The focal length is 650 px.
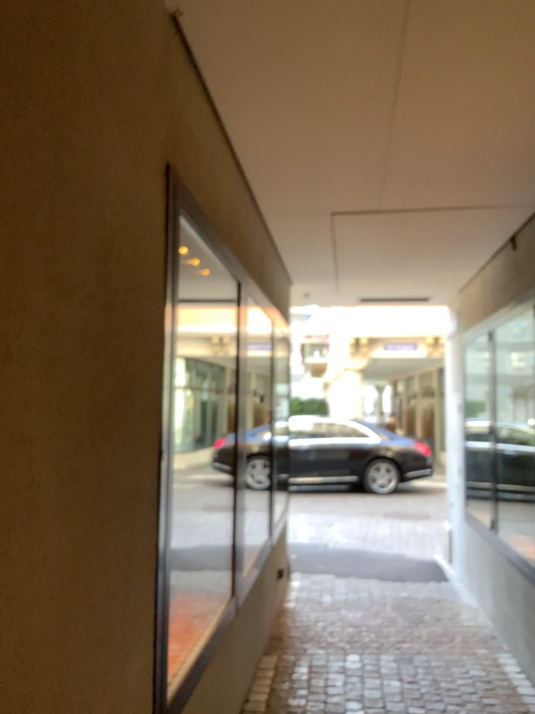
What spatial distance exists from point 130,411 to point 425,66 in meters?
1.44

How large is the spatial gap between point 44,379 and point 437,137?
2.03m

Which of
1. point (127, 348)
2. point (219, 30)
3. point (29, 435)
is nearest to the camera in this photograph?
point (29, 435)

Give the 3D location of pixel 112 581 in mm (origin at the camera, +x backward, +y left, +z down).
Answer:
(-1411, 340, 491)

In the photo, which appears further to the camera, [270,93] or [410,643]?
[410,643]

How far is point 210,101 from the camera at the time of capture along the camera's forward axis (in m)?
2.34

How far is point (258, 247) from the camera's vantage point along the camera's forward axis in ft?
11.8

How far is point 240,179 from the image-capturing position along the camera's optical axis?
3.07 meters

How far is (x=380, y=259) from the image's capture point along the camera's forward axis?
4.90m

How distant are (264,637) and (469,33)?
3.22 m

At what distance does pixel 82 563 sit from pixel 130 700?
0.49 m

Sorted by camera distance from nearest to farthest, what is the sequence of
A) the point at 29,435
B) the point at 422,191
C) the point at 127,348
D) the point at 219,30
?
the point at 29,435 → the point at 127,348 → the point at 219,30 → the point at 422,191

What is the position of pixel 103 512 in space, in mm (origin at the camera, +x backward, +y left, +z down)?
(-1359, 346, 329)

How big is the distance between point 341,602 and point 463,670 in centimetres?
123

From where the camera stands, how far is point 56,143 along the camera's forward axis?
3.72ft

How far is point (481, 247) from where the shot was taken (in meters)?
4.35

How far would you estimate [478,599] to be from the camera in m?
4.61

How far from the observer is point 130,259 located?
59.9 inches

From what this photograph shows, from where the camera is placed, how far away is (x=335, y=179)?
308 centimetres

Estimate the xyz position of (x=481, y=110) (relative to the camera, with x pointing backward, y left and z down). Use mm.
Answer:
(-2347, -777, -893)

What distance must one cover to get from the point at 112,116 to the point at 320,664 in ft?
10.9

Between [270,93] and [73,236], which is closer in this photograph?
[73,236]

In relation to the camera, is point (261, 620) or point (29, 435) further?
point (261, 620)
